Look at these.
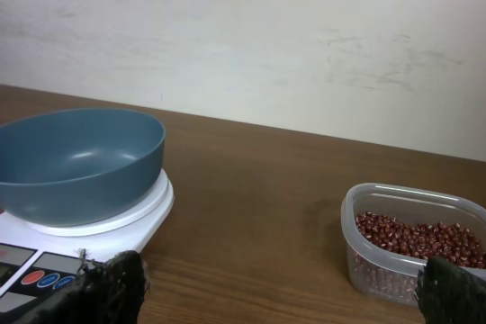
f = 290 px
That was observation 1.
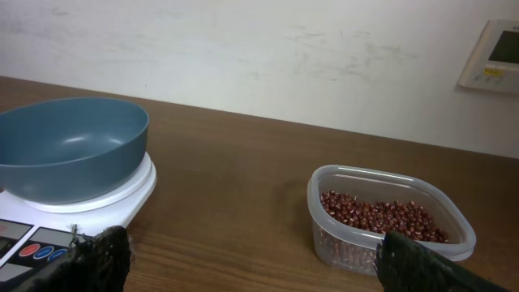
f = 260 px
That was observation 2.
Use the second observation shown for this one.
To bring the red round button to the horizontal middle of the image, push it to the right.
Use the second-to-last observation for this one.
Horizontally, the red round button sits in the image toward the left.
